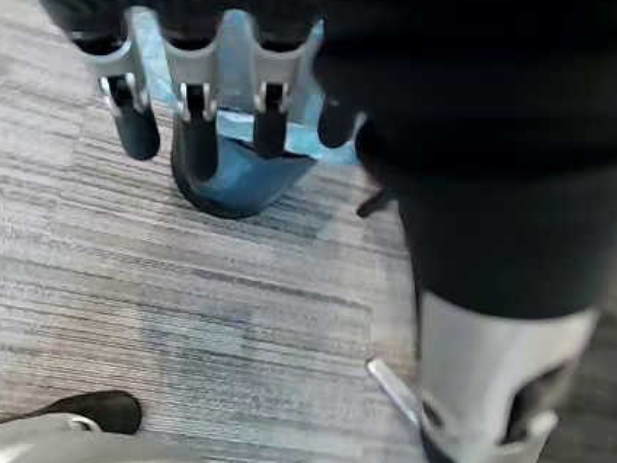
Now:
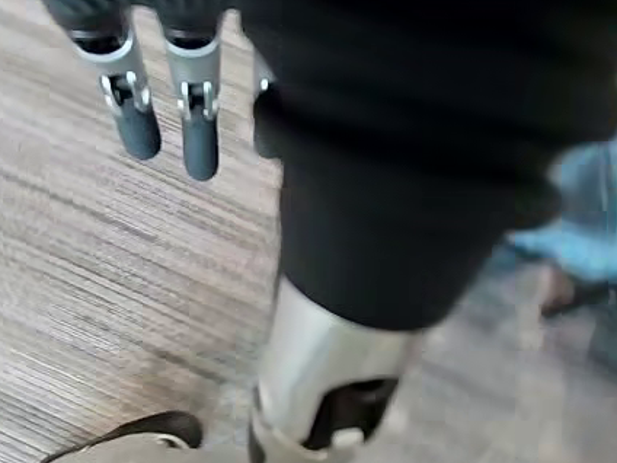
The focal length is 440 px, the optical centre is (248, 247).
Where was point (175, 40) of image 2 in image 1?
on the gripper
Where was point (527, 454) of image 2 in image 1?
[359, 342]
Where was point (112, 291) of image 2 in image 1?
out of view
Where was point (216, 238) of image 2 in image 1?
[2, 202]
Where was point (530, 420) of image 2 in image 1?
[358, 310]
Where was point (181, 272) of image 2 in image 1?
out of view
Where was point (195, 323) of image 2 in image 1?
out of view
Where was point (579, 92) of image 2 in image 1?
on the gripper
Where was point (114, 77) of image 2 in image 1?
on the gripper
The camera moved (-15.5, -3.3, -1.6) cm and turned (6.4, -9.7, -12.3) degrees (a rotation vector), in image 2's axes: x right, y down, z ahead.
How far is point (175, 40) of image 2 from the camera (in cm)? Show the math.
Same point in image 1: it moves with the camera, so can't triangulate
Depth by eye ~ 11.4 cm
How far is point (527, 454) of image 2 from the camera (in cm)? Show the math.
Same point in image 1: (359, 342)
Lens distortion: small
Without the rotation = (359, 342) rotated by (-6.4, 9.7, 12.3) degrees = (416, 434)
Disparity in x = 416 - 527 = -111 px
Pixels from centre = 416 - 248 = 168 px
Depth = (focal length * move right - pixels from centre * move ahead) / disparity = (440 * (-15.5) - 168 * (-1.6)) / (-111) = (-6820 - (-268.8)) / (-111) = -6551.2 / (-111) = 59.0 cm
